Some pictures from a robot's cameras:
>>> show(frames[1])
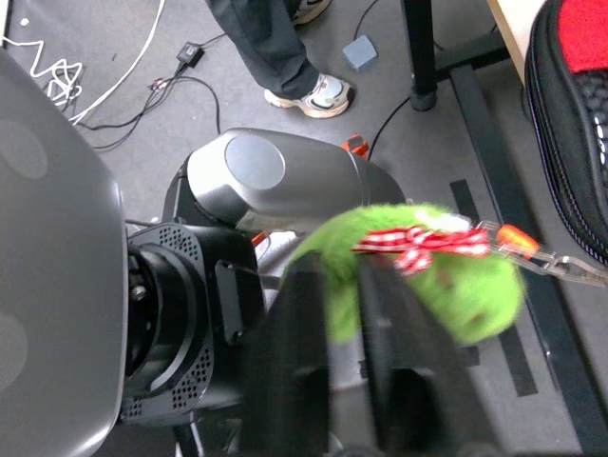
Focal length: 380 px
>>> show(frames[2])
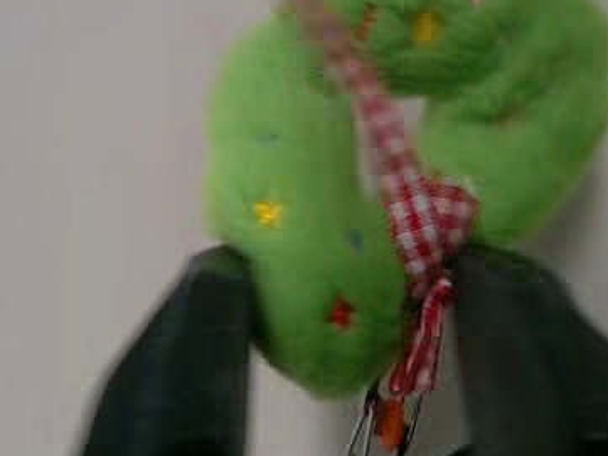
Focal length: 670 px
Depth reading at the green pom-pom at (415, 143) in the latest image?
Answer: 107 mm
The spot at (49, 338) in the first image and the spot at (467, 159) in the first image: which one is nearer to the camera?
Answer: the spot at (49, 338) in the first image
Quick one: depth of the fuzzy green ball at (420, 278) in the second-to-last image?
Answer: 95 mm
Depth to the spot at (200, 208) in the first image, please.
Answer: 269 mm
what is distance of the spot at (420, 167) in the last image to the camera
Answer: 101 mm
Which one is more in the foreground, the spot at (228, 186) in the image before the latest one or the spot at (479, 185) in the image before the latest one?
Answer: the spot at (228, 186) in the image before the latest one
